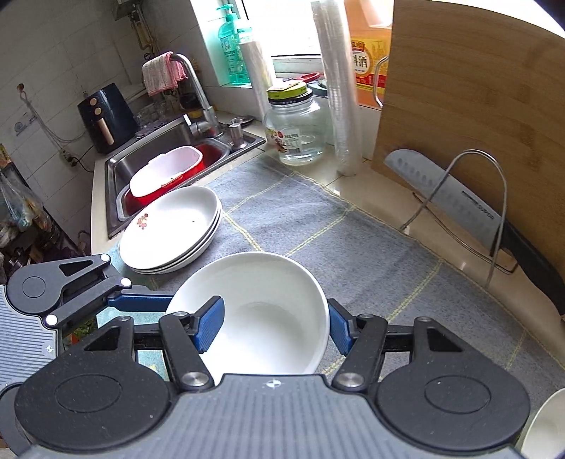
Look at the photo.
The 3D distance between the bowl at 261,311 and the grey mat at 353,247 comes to twenty centimetres.
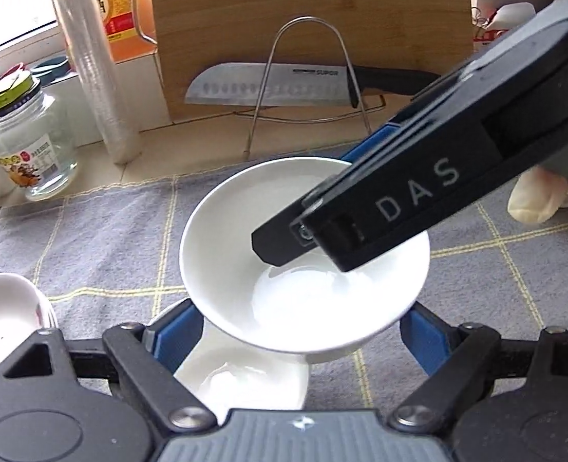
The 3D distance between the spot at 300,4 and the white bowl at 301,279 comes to thirty-one centimetres.
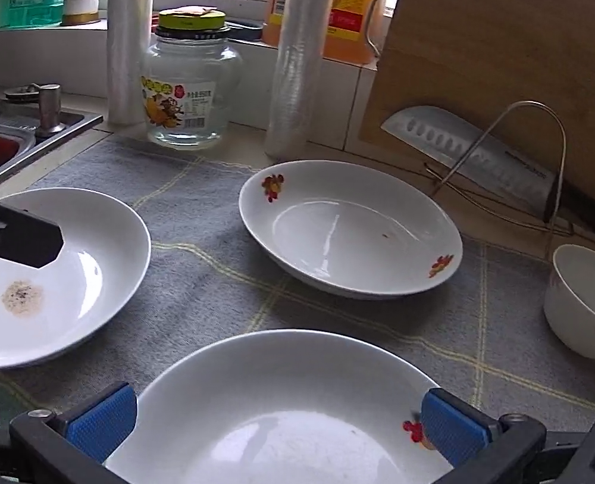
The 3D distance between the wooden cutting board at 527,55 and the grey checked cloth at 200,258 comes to thirty-five centimetres.
